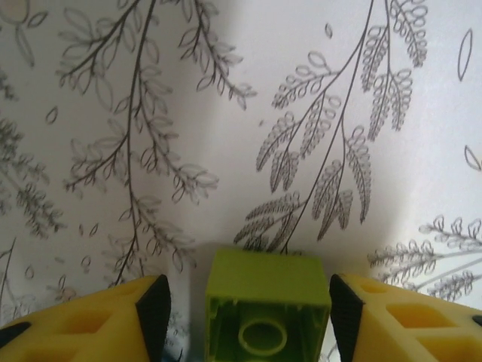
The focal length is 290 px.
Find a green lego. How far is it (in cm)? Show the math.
Pixel: (268, 302)
Opposite edges: (206, 305), (330, 306)
Size in the image = √((330 − 206)² + (306 − 305)²) = 124 px
Real size ≈ 3.1 cm
Depth = focal length × real size / size in the image = 290 × 3.1 / 124 = 7.2 cm
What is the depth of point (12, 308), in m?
0.113
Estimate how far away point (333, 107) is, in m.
0.076
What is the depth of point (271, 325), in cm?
8.4
